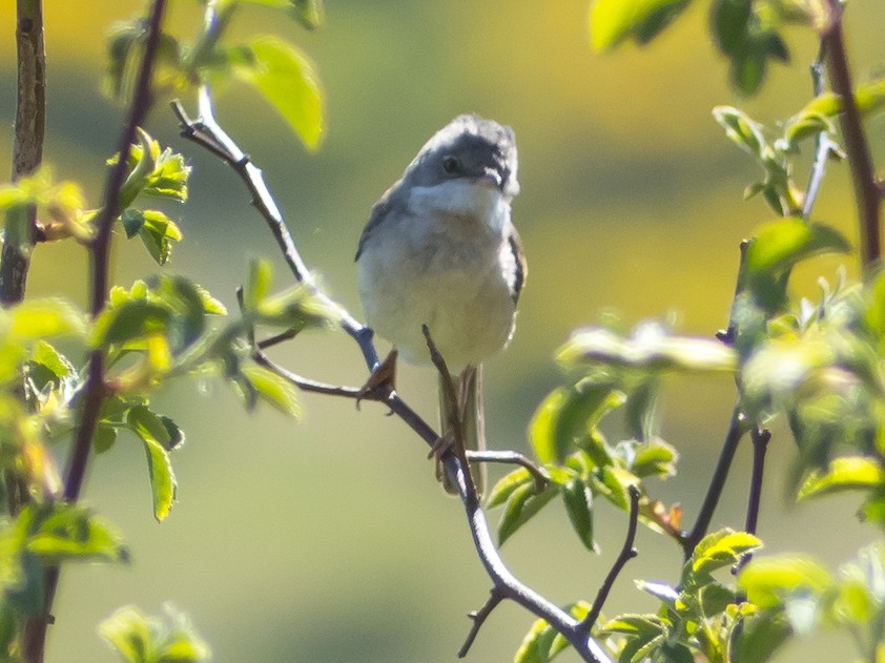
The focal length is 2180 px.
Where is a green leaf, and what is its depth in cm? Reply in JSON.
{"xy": [157, 456], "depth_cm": 71.6}
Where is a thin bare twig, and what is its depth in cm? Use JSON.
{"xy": [732, 428], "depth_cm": 75.3}
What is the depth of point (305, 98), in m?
0.609
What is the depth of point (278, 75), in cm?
60.6
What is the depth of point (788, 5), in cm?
55.7
